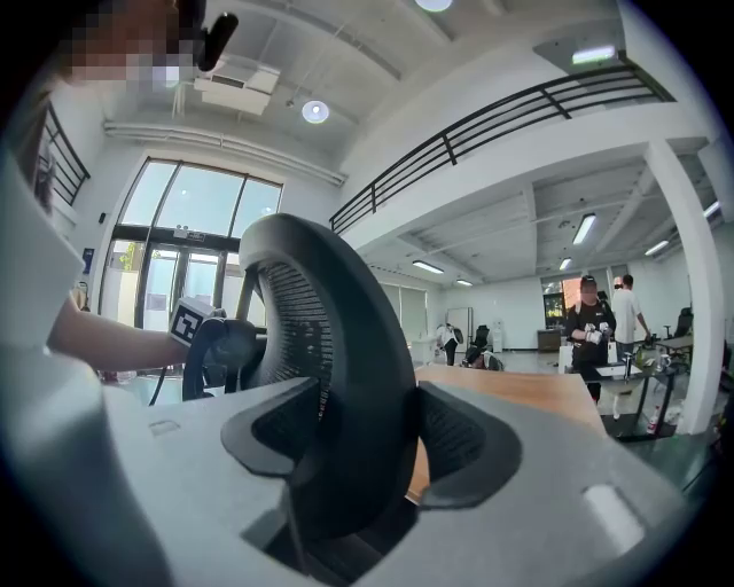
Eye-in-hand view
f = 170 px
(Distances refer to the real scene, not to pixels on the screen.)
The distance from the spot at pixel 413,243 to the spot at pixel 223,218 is 13.1 ft.
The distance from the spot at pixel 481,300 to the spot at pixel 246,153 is 28.9 ft.
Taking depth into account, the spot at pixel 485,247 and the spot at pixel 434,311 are 14.1 ft apart.
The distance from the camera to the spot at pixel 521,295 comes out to 16.7 ft.
